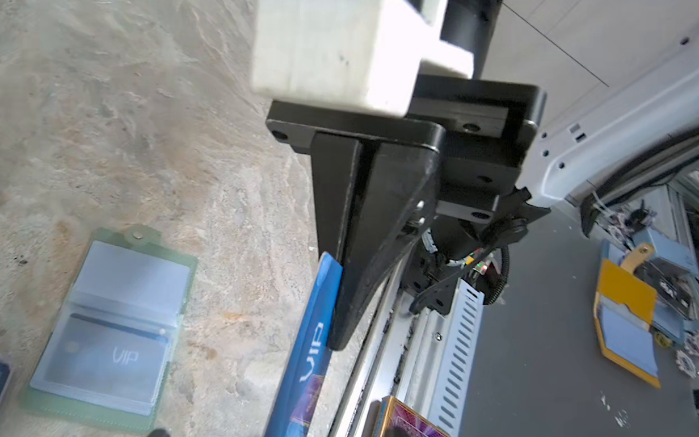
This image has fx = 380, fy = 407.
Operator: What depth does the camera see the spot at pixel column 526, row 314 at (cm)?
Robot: Maybe 60 centimeters.
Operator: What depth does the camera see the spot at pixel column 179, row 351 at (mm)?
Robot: 330 millimeters or so.
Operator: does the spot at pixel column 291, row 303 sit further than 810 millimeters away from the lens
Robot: No
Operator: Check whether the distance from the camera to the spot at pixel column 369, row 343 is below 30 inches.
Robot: Yes
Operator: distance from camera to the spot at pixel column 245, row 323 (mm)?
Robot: That's 378 millimeters.
